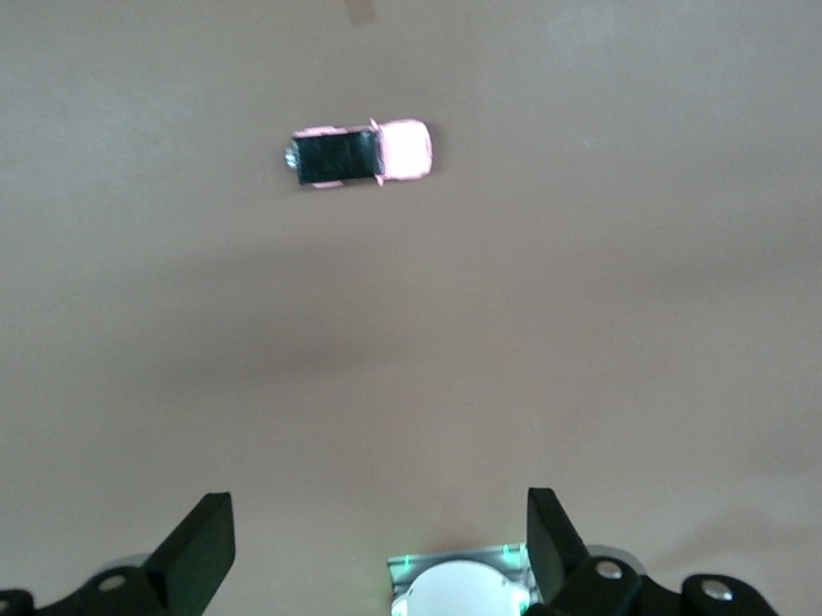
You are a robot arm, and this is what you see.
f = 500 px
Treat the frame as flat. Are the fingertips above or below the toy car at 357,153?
Below
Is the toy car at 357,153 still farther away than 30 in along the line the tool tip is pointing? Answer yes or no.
No
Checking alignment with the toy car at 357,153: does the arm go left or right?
Left
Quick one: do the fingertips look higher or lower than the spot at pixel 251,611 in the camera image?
Higher
